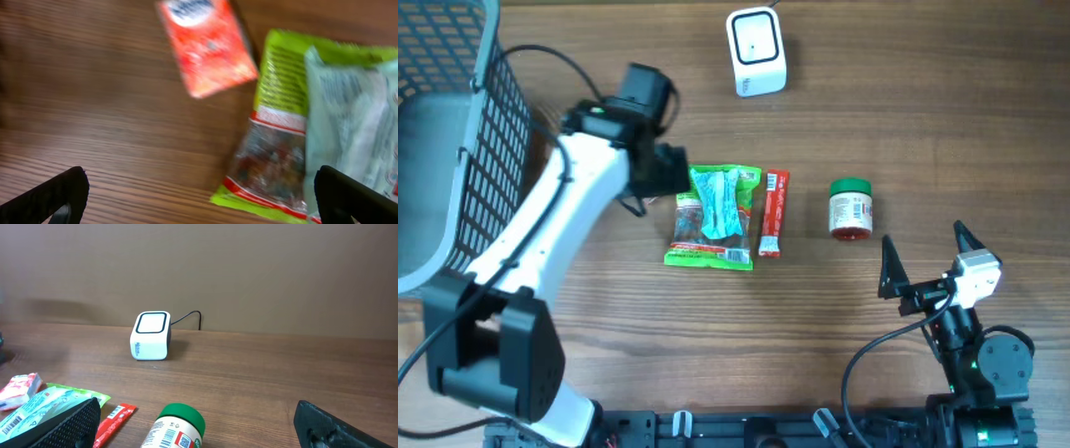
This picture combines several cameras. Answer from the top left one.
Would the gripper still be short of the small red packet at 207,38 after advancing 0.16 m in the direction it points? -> no
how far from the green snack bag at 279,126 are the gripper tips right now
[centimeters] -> about 11 cm
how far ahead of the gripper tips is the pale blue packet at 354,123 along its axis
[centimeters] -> about 7 cm
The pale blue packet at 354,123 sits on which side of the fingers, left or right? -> right
